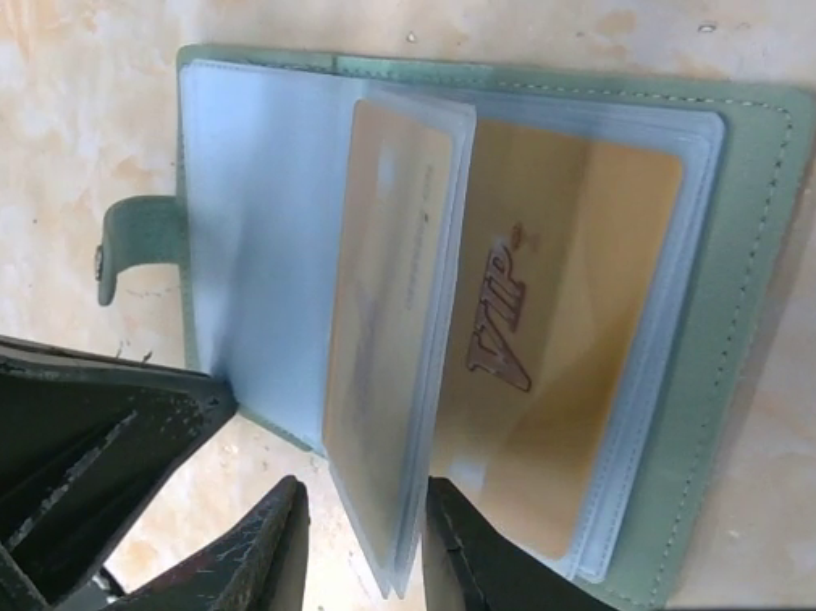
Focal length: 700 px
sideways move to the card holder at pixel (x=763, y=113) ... right by 2.6 inches
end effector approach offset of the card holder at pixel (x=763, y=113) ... 1.1 inches
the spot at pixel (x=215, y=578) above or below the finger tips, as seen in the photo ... below
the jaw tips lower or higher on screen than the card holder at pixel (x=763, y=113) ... lower
